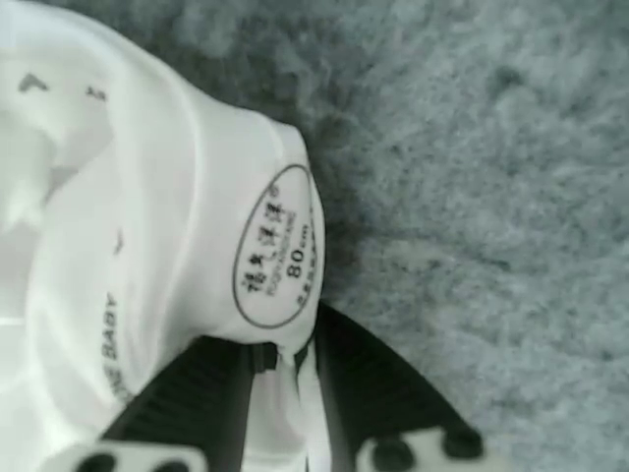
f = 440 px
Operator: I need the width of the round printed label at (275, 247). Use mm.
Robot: I'd say 17 mm.
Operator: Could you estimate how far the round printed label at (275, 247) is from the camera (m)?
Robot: I'd estimate 0.095 m.
